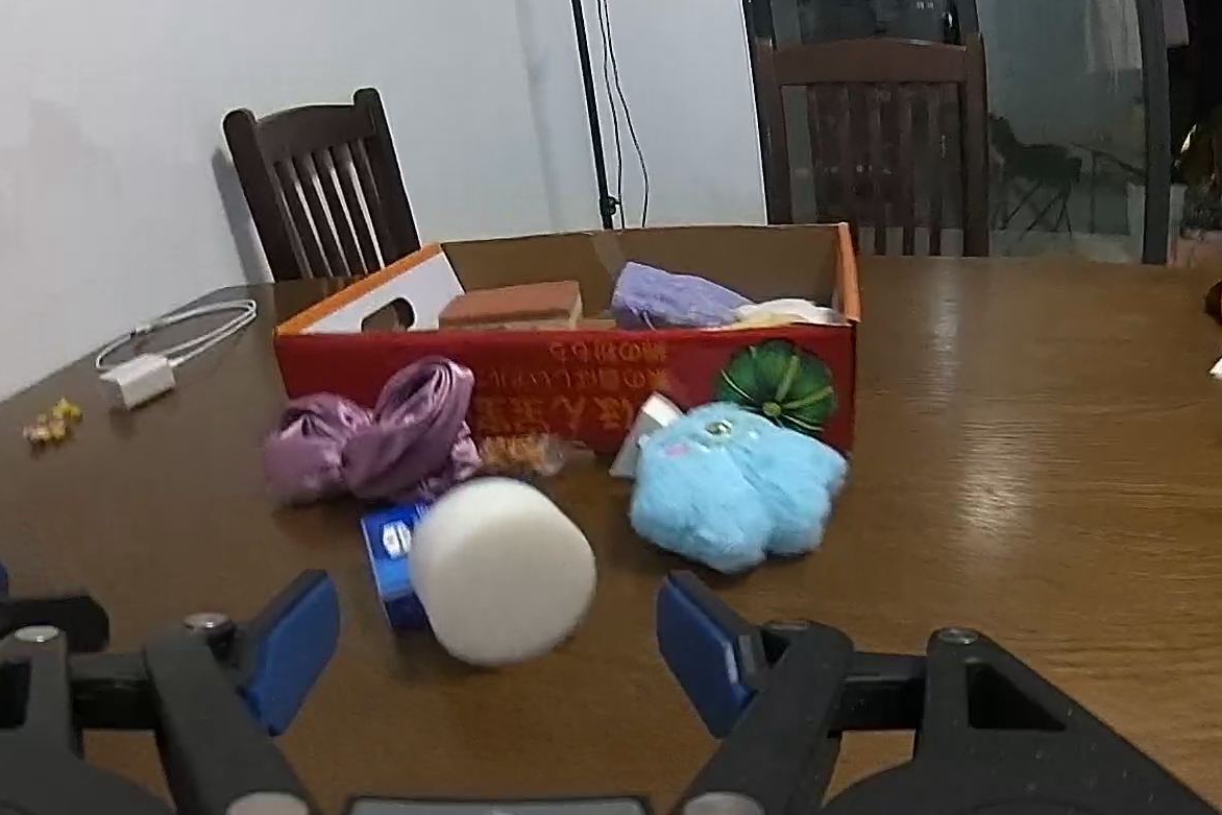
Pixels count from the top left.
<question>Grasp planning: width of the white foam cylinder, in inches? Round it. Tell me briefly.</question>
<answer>Probably around 2 inches.</answer>
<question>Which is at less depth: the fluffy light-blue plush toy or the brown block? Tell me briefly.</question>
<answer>Looks like the fluffy light-blue plush toy.</answer>
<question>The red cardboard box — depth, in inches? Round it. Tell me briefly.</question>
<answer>That's 15 inches.</answer>
